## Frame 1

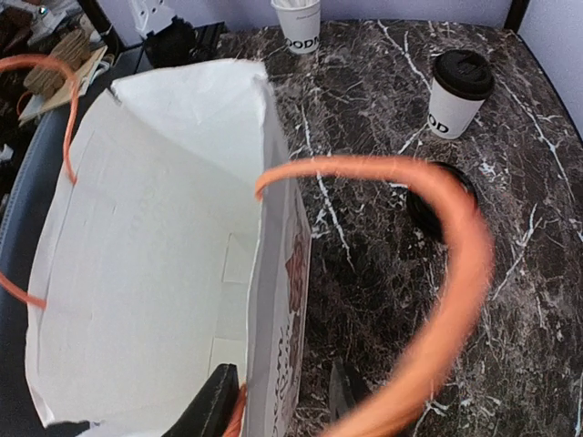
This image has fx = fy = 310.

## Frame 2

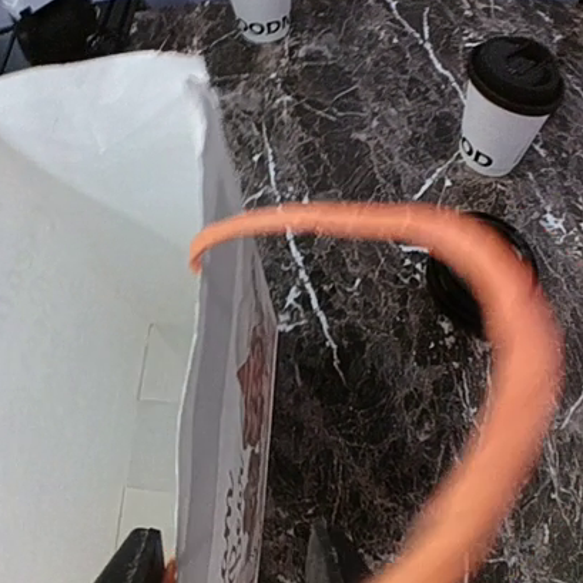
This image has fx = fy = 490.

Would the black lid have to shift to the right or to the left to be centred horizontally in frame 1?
left

